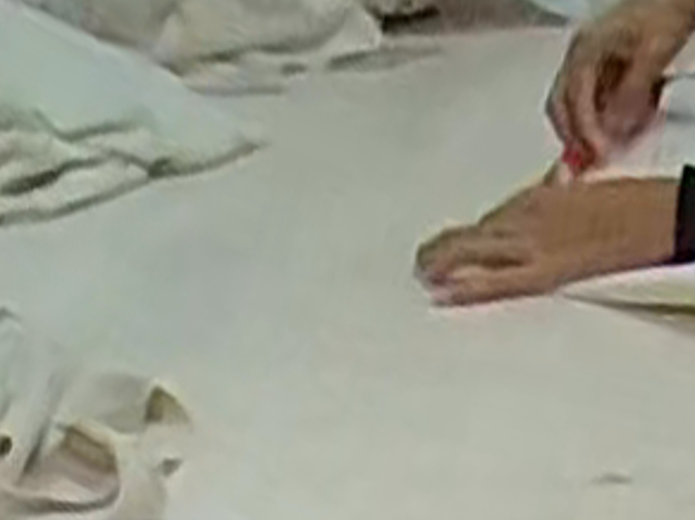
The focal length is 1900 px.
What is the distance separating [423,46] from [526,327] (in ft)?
2.40

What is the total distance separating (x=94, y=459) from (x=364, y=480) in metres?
0.12

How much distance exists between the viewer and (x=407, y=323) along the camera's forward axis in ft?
3.40

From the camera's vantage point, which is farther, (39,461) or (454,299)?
(454,299)

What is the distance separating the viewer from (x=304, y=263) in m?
1.16

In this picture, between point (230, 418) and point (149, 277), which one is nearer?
point (230, 418)

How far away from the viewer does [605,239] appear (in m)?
1.03

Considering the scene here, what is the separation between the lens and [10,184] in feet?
4.13

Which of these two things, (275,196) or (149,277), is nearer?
(149,277)

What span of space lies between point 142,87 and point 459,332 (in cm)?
47.9

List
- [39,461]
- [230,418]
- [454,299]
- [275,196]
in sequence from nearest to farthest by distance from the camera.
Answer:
[39,461] < [230,418] < [454,299] < [275,196]

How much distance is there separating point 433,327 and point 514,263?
6.1 cm

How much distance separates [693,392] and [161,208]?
441 millimetres

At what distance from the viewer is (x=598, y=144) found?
1165mm

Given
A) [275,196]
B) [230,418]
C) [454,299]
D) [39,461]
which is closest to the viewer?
[39,461]

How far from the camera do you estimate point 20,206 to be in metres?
1.27

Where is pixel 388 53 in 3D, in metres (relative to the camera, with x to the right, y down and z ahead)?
(0.035, -0.181, 1.671)

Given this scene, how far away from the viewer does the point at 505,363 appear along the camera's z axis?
0.99 m

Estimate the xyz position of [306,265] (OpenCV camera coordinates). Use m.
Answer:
(-0.025, 0.004, 1.153)

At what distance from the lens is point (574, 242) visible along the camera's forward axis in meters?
1.03

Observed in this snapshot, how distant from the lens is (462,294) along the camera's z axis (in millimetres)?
1039

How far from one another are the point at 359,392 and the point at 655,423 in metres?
0.19

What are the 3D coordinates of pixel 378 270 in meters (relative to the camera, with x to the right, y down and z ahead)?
(0.018, 0.006, 1.123)
